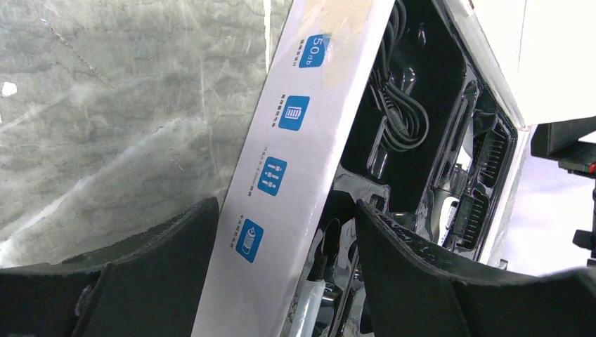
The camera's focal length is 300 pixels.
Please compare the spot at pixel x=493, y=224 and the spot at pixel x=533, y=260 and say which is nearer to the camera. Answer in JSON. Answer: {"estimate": "spot at pixel x=493, y=224"}
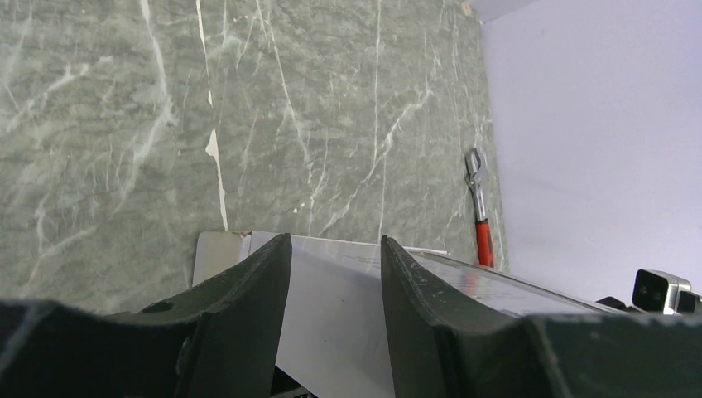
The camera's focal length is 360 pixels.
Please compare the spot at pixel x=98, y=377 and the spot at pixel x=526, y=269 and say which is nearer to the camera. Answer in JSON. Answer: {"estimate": "spot at pixel x=98, y=377"}
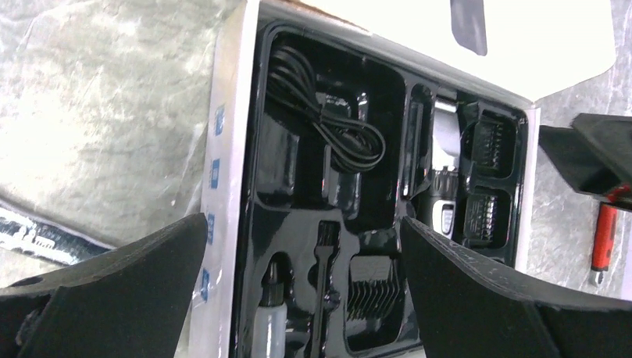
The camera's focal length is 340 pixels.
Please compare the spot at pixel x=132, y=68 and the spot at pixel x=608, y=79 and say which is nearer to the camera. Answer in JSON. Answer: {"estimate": "spot at pixel x=132, y=68"}
